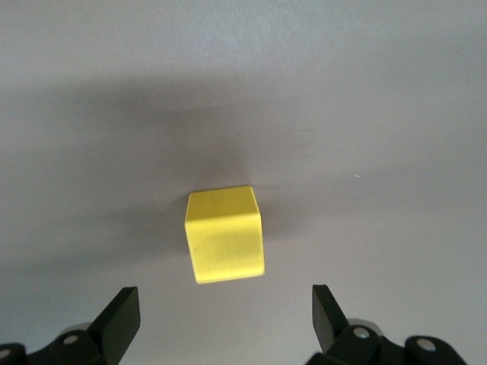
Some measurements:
Operator: I'm about to grab the yellow block. How wide is it in cm? Round it.
Robot: 5
Operator: What distance separates the yellow block from the camera in cm? Round it.
Robot: 19
